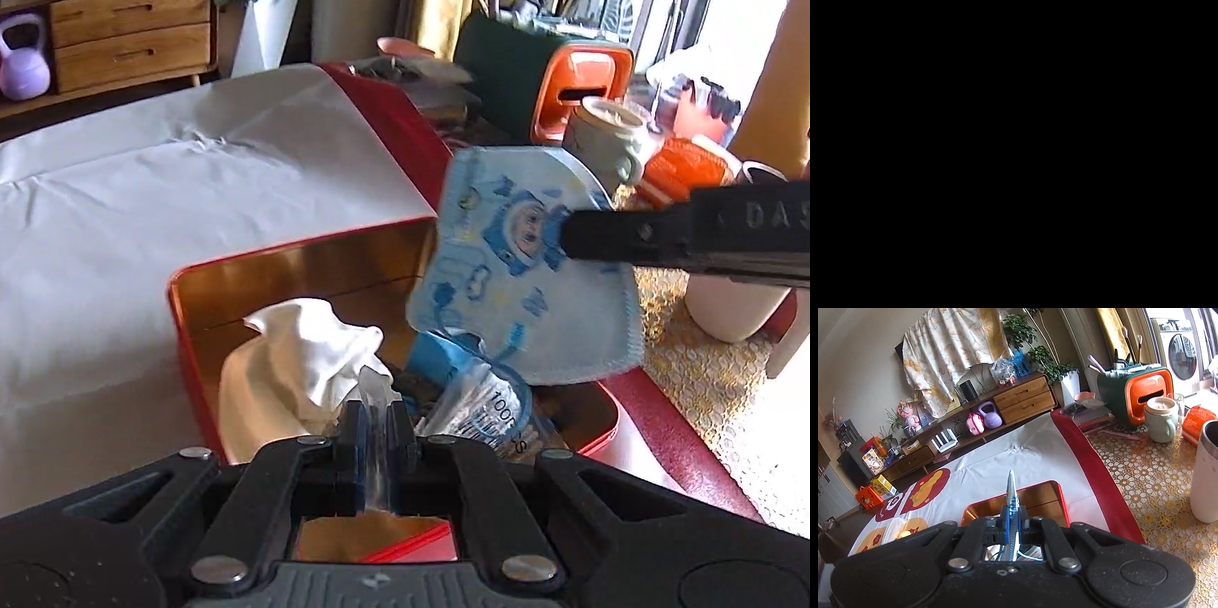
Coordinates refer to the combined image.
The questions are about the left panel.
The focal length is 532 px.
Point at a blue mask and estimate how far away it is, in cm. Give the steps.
Location: (516, 268)
Edges: (512, 373), (577, 160)
Apparent span = √((577 − 512)² + (373 − 160)²) = 223 px
Physical span ≈ 8.1 cm
Depth = focal length × physical span ÷ apparent span = 532 × 8.1 ÷ 223 = 19.3 cm
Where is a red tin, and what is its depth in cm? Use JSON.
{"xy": [301, 268], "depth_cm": 31.5}
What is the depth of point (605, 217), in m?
0.157
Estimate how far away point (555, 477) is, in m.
0.083
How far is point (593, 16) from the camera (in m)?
1.852
